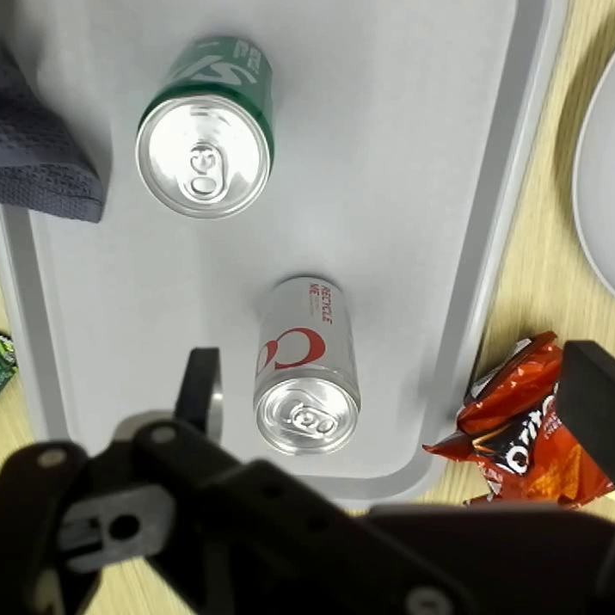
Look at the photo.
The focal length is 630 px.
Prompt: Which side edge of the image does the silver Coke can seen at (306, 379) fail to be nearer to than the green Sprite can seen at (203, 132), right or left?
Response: Left.

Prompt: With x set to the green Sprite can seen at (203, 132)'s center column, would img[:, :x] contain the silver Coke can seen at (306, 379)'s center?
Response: No.

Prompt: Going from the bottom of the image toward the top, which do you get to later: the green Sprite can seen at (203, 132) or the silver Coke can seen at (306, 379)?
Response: The green Sprite can.

